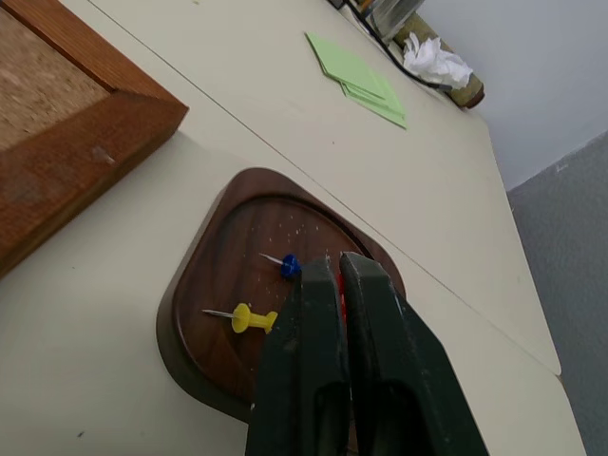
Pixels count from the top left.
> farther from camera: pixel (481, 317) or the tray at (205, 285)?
pixel (481, 317)
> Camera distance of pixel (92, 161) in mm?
106 mm
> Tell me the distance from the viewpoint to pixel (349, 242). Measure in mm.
182 mm
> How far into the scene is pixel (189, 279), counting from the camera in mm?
111 mm
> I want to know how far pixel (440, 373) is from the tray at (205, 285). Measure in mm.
75 mm
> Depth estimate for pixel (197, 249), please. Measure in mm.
120 mm
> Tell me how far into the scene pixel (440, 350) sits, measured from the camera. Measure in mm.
65 mm
